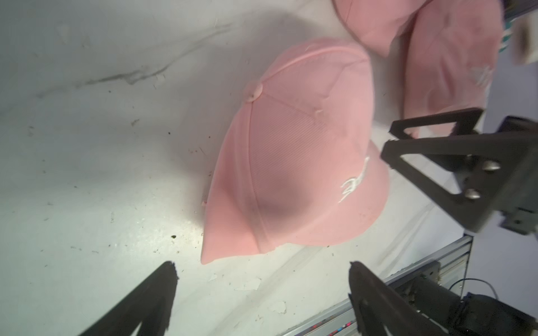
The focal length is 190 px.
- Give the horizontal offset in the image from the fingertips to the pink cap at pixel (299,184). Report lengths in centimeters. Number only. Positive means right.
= 2.2
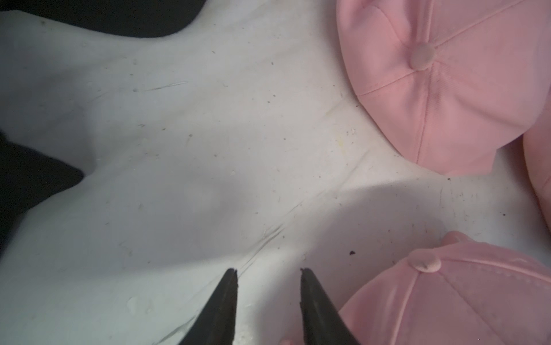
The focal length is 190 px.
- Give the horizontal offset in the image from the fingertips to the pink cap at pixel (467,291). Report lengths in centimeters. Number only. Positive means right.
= 10.1
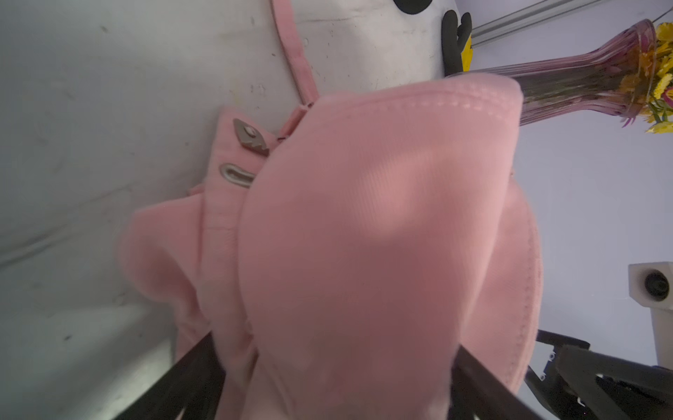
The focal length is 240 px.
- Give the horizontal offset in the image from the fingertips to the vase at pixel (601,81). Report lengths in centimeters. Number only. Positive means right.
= 31.0
